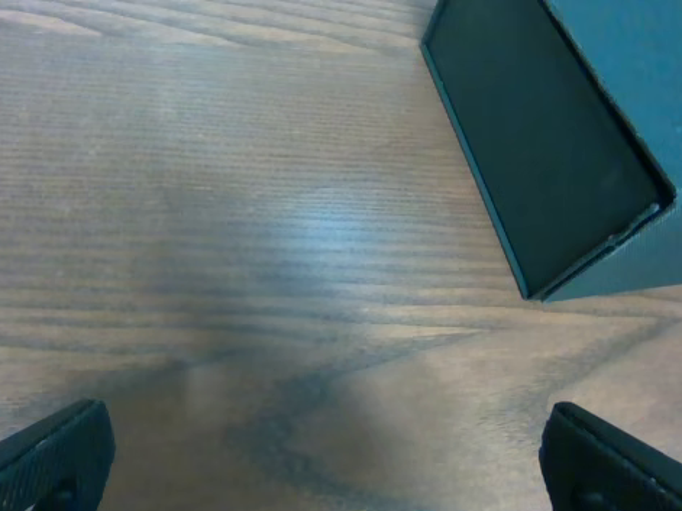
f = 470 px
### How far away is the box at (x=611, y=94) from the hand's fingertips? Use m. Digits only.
0.158

